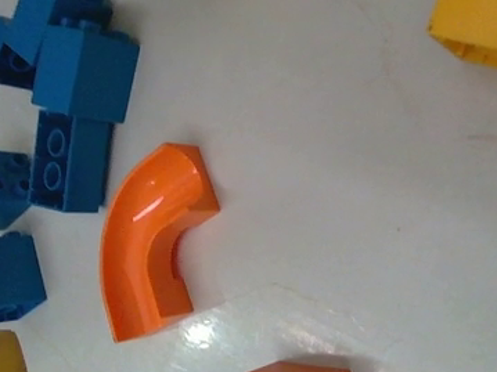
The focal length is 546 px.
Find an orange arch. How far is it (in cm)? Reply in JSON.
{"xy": [157, 235], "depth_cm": 22.4}
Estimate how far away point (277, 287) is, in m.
0.207
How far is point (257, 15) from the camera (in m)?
0.223
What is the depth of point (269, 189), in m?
0.212
